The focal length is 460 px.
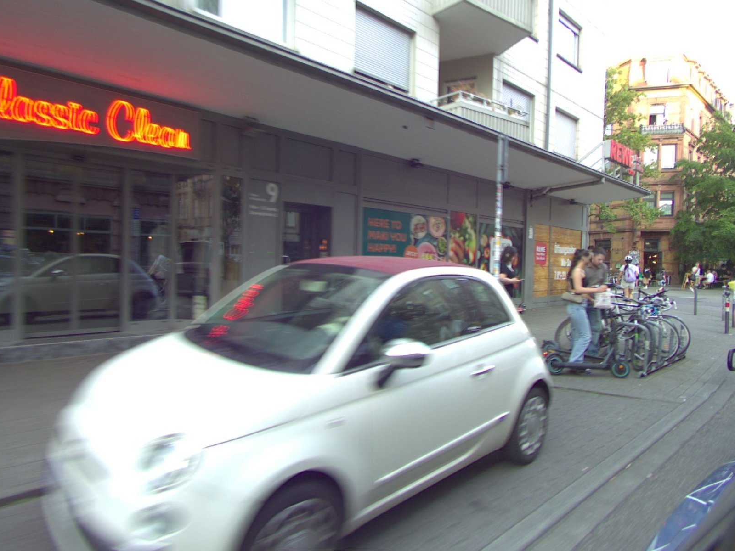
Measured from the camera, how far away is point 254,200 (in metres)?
7.28

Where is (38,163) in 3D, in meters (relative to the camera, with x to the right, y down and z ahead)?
(-4.32, -1.42, 5.69)

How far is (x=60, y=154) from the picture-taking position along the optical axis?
5.75 m

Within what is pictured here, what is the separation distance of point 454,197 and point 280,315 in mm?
8255

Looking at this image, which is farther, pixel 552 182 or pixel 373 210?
pixel 552 182

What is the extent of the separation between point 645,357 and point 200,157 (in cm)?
706

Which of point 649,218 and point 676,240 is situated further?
point 676,240

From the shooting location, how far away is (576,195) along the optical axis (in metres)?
15.3

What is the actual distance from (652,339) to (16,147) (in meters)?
9.04

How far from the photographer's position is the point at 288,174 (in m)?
7.70

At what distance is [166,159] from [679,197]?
4213 centimetres

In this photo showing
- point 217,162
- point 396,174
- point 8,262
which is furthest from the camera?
point 396,174

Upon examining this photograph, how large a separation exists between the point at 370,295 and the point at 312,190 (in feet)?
19.4

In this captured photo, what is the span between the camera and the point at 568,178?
41.2 feet

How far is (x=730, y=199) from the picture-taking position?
36.1 m

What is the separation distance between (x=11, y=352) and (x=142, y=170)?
290 centimetres

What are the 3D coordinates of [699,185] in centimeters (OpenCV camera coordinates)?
(2381, -622, 3457)

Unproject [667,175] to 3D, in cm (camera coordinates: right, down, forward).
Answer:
(2375, -765, 3804)

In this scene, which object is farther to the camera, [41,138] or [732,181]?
[732,181]

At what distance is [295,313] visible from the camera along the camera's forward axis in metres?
3.63

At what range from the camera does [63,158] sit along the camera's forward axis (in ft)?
19.3

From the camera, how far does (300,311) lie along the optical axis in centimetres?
373

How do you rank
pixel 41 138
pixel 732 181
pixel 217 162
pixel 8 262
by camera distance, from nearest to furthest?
pixel 41 138
pixel 217 162
pixel 8 262
pixel 732 181
